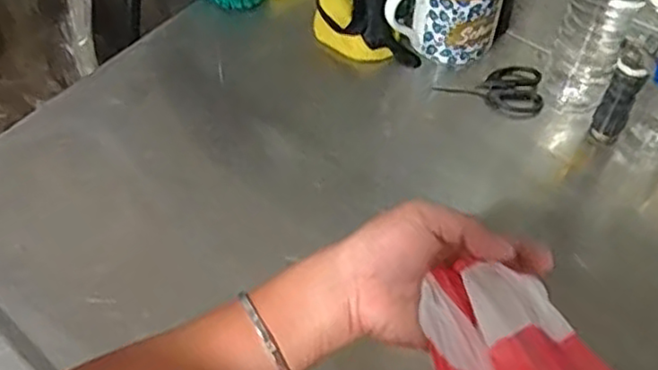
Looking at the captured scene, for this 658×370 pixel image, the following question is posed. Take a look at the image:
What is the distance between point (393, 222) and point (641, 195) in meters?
0.401

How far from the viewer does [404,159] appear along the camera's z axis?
2.643ft

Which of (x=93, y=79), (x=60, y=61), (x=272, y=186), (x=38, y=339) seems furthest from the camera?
(x=60, y=61)

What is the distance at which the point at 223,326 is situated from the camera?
1.292 ft

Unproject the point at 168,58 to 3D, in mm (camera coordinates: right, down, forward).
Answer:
(-180, -142, 771)

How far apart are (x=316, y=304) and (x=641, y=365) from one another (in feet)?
1.399

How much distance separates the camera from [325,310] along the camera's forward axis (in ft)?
1.329

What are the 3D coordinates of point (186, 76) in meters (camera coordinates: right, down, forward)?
(-0.160, -0.122, 0.770)

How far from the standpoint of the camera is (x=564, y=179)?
29.94 inches

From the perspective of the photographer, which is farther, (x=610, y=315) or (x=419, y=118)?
(x=419, y=118)

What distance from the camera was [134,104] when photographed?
0.745 meters

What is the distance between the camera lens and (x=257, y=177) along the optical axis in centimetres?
66.7

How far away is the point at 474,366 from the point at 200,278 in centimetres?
33.4

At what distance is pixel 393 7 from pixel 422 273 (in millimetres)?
370

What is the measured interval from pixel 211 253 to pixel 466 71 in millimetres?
347

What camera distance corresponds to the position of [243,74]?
0.767 m

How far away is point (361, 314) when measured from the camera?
40.0 centimetres

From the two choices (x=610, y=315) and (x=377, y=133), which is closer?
(x=610, y=315)

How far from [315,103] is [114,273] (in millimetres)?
291

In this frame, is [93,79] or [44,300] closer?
[44,300]

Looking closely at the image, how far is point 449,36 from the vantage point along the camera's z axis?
0.714 metres

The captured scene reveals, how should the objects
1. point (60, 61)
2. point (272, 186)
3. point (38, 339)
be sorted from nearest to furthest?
point (38, 339), point (272, 186), point (60, 61)

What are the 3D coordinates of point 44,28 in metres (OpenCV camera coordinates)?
(-0.507, -0.280, 1.211)
